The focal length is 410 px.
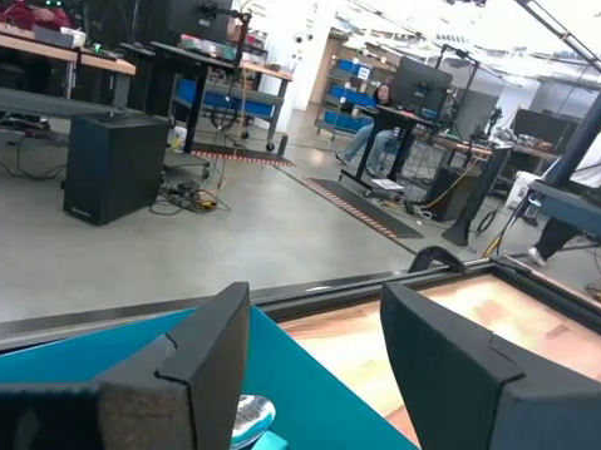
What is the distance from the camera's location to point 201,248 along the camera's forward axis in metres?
2.305

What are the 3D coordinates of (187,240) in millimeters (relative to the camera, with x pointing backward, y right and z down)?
(-2347, -662, 88)

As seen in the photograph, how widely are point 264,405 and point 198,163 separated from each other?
3.302 m

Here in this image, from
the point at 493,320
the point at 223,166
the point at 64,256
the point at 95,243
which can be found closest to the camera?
the point at 493,320

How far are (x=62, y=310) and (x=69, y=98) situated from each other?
1.441 m

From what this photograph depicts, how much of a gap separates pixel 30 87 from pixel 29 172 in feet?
1.708

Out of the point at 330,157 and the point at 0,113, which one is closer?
the point at 0,113

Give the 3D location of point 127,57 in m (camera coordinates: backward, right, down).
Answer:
(-2.770, -1.210, -1.174)

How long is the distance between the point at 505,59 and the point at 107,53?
4.512 metres

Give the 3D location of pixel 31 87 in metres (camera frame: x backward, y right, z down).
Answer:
(-2.371, -1.631, -0.839)

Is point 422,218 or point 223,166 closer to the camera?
point 223,166

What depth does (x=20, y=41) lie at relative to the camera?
1988 mm

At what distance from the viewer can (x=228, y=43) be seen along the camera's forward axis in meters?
3.215

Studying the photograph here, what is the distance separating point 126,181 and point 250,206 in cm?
112.8

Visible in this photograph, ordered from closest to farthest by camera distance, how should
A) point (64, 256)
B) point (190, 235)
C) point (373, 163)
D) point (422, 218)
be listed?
point (64, 256), point (190, 235), point (422, 218), point (373, 163)

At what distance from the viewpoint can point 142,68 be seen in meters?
2.931

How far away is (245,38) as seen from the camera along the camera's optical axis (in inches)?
122.54

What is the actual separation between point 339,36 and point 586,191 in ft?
16.799

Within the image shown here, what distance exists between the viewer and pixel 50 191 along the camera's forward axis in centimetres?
236.2

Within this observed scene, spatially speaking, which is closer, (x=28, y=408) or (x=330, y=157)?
(x=28, y=408)

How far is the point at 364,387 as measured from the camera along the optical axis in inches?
14.36

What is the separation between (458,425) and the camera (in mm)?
71

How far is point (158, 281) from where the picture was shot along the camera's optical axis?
6.139 ft
